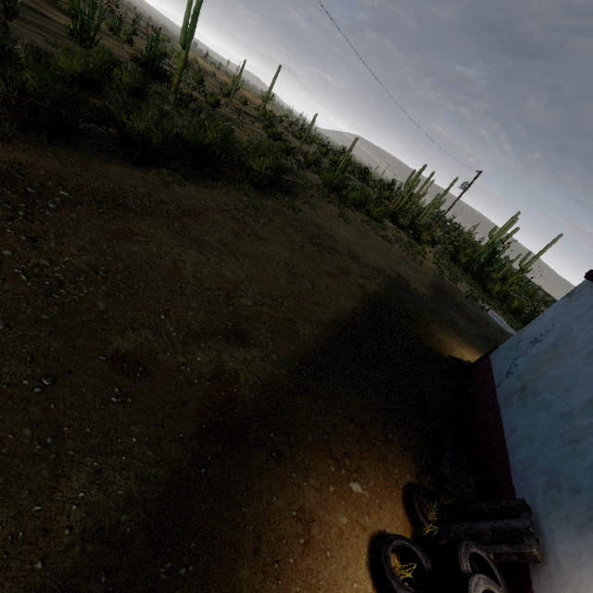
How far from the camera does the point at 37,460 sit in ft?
8.93

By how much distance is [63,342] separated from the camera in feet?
12.0

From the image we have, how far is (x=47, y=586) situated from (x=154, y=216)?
6.62 meters

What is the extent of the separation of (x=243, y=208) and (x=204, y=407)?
849cm

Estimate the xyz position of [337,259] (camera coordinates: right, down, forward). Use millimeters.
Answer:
(1627, -1445, 11703)

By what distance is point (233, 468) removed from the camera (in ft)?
11.7

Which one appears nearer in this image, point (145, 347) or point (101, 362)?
point (101, 362)

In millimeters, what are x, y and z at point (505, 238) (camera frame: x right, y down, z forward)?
(22231, -6161, 31547)

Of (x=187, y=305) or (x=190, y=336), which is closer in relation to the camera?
(x=190, y=336)

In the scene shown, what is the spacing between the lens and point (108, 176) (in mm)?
7746

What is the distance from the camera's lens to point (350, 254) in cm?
1358

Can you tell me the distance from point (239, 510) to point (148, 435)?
1.32m

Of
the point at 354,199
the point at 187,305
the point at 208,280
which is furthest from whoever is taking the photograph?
the point at 354,199

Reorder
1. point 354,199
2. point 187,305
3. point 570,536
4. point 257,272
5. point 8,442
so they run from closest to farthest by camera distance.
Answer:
1. point 8,442
2. point 570,536
3. point 187,305
4. point 257,272
5. point 354,199

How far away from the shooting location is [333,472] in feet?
14.0

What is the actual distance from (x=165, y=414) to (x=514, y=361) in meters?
8.36

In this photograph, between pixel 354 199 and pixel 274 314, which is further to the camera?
pixel 354 199

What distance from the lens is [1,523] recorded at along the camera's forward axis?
235 cm

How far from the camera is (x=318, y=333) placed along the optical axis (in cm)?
681

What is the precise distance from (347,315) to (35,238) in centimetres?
682

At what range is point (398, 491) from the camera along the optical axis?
461 centimetres

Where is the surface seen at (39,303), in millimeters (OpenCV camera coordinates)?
(-3371, 91, 3887)

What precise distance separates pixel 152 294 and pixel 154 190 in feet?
15.5
